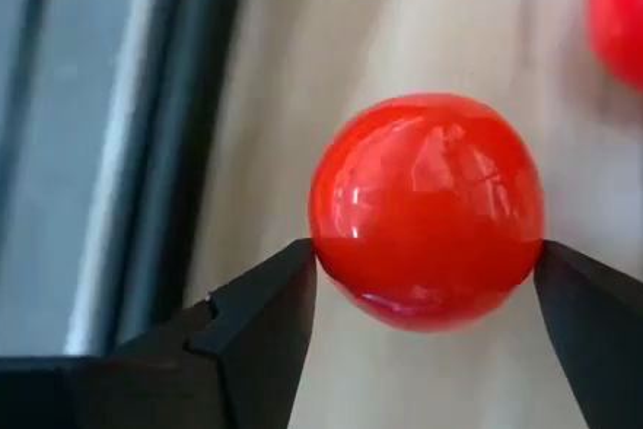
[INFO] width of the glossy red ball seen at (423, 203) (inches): 2.0
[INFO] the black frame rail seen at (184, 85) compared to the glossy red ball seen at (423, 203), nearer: glossy red ball
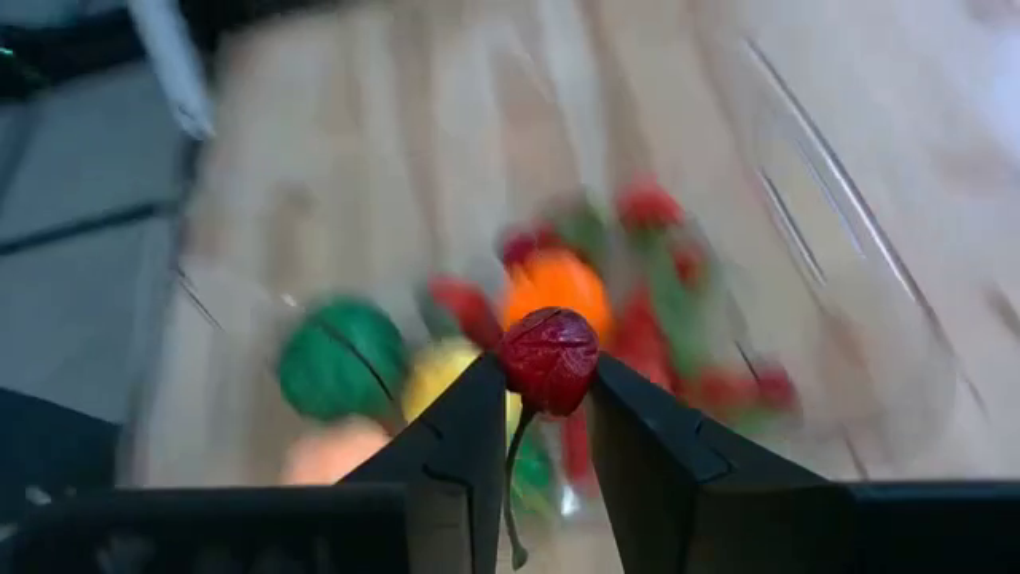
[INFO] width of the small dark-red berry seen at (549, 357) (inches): 0.7
